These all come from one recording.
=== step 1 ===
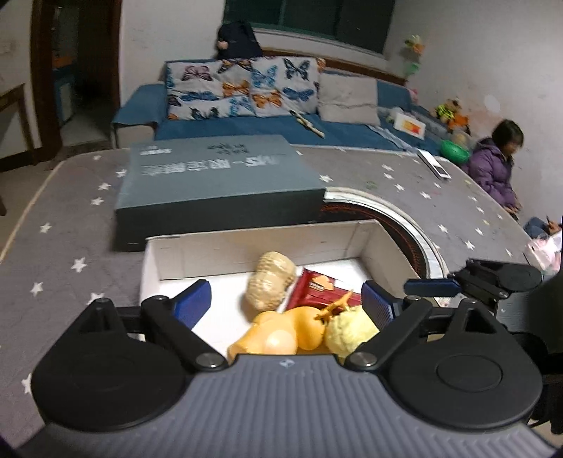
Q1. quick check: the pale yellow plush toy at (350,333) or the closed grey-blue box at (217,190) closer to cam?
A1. the pale yellow plush toy

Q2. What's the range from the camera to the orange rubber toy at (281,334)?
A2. 20.3 centimeters

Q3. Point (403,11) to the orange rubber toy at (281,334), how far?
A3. 346.9 centimeters

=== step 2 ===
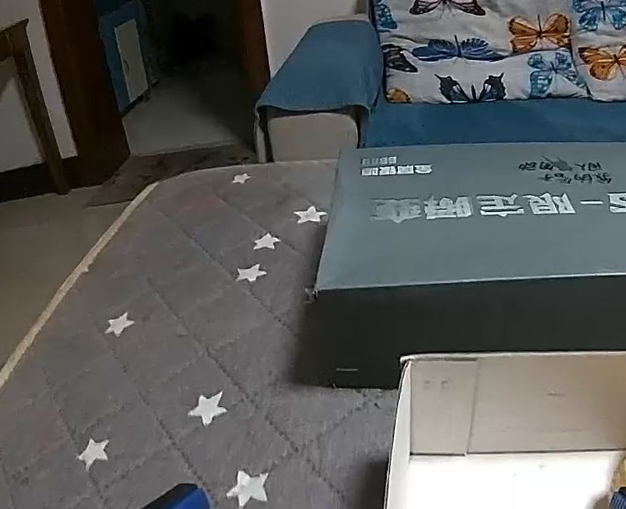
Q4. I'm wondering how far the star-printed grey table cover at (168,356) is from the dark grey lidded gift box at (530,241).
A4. 24.3 centimeters

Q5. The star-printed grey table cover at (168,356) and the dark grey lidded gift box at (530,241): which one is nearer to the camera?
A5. the dark grey lidded gift box

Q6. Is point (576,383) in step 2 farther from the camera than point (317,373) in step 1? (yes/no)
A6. yes

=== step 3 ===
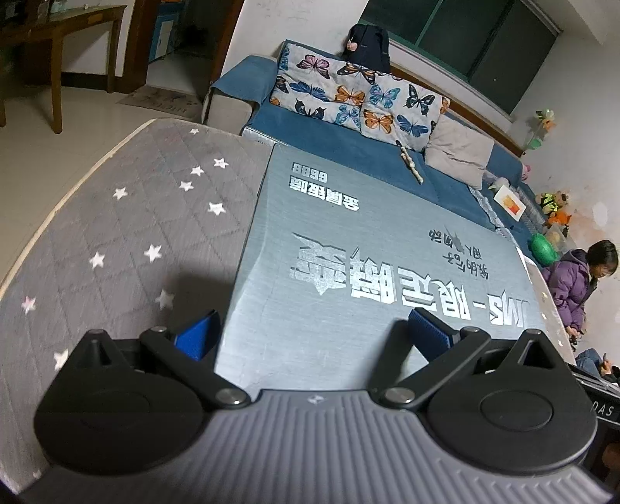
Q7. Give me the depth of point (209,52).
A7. 275.1 centimeters

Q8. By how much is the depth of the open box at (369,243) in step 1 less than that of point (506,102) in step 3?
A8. 204.6 centimeters

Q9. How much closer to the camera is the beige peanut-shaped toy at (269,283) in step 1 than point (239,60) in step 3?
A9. 140.4 centimeters

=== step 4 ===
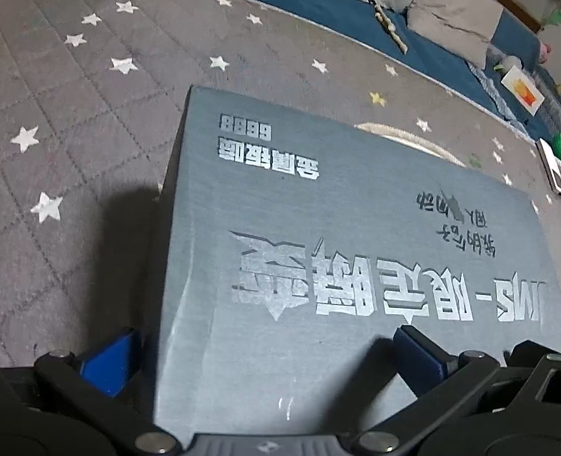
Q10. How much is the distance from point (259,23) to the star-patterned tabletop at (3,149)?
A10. 34.4 centimeters

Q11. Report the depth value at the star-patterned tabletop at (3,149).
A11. 22.5 centimeters

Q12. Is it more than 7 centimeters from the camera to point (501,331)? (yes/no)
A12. yes

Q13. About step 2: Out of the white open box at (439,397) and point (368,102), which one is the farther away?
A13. point (368,102)

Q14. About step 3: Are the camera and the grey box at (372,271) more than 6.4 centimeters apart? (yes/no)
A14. yes

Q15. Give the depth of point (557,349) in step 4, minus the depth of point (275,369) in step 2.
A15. -18.3 centimeters

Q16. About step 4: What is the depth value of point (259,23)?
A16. 43.9 centimeters

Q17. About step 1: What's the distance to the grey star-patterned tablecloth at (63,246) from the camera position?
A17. 27.1 centimeters

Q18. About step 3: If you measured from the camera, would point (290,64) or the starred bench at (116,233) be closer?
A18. the starred bench at (116,233)

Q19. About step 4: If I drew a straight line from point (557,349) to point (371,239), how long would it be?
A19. 15.7 centimeters

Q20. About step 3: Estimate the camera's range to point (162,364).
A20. 7.1 centimeters

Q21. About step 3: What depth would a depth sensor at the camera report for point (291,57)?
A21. 150.0 centimeters

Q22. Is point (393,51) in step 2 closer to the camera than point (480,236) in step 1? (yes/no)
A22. no

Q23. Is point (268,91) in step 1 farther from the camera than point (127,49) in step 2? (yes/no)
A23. no

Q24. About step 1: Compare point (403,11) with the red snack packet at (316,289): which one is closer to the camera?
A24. the red snack packet at (316,289)

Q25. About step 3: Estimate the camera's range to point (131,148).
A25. 42.1 centimeters

